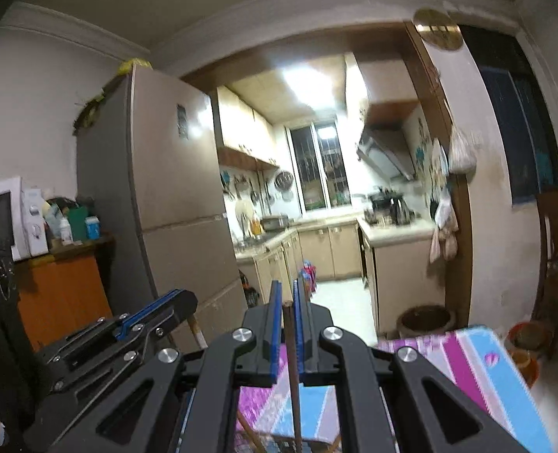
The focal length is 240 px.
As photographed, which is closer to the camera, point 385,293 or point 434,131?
point 434,131

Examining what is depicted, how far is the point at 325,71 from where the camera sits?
200.2 cm

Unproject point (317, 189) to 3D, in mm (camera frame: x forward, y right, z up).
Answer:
(3470, 566, 549)

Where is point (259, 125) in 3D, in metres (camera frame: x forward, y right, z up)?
(2.833, -0.248, 1.277)

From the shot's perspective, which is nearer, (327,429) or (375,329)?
(327,429)

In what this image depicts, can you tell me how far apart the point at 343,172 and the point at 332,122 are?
78.1cm

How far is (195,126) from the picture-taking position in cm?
106.6

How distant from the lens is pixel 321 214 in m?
3.350

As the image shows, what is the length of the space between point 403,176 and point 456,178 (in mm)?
1025

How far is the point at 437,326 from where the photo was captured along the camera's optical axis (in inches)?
48.98

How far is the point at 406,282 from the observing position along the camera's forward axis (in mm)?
1419

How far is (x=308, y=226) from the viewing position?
304.7 centimetres

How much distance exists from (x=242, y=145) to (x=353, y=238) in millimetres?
1718

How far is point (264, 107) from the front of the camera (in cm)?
271.7

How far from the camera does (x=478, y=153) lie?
3.088ft

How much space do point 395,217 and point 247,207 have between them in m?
1.819

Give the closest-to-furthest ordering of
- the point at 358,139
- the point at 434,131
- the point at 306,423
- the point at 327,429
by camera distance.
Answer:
the point at 327,429, the point at 306,423, the point at 434,131, the point at 358,139
